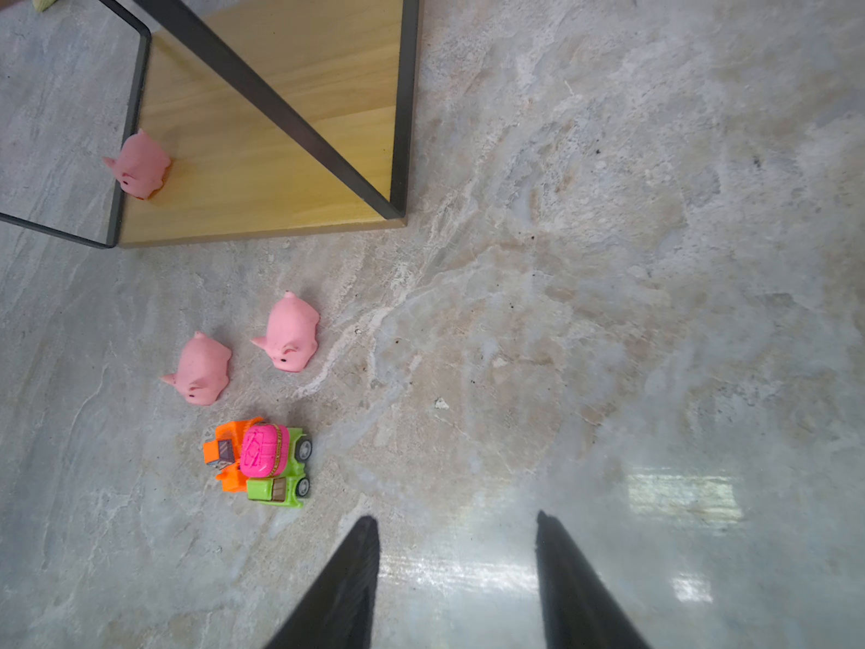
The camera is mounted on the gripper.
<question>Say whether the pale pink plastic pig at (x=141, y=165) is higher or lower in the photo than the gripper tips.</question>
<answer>The pale pink plastic pig at (x=141, y=165) is higher in the photo.</answer>
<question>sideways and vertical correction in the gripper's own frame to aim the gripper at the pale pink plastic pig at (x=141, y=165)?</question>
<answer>To line the gripper up with the pale pink plastic pig at (x=141, y=165) in its own frame, it should move 25.3 centimetres to the left and 6.4 centimetres up.</answer>
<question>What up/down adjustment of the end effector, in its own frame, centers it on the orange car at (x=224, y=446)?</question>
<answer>The gripper's vertical error to the orange car at (x=224, y=446), expressed in its own frame, is 8.3 centimetres down.</answer>
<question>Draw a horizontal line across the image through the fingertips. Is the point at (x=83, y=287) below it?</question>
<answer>No.</answer>
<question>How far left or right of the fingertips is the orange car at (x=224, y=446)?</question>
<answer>The TCP must translate sideways to align with the orange car at (x=224, y=446), by 14.7 centimetres to the left.</answer>
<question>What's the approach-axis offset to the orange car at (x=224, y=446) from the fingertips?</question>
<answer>In the pointing direction, the distance still to close between the jaws and the orange car at (x=224, y=446) is 11.9 centimetres.</answer>
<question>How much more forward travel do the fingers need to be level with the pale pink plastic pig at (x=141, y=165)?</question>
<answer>The forward offset of the pale pink plastic pig at (x=141, y=165) from the gripper's fingertips along the gripper's axis is 26.3 centimetres.</answer>
